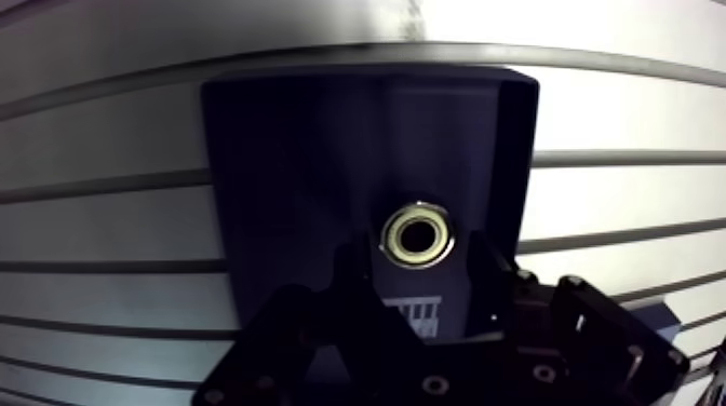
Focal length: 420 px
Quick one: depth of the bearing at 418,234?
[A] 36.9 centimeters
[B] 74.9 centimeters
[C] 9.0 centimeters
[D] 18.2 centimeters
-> D
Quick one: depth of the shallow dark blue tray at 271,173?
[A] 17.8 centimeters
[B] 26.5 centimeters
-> A
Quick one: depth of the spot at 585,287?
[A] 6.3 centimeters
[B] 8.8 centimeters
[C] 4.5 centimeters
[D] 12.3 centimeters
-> D
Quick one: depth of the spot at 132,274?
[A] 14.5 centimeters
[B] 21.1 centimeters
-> B
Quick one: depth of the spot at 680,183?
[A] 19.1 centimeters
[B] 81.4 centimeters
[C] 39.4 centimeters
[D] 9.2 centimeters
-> A
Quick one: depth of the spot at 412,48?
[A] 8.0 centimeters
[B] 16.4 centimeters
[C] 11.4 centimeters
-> B
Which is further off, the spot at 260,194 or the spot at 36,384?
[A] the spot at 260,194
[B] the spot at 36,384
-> B
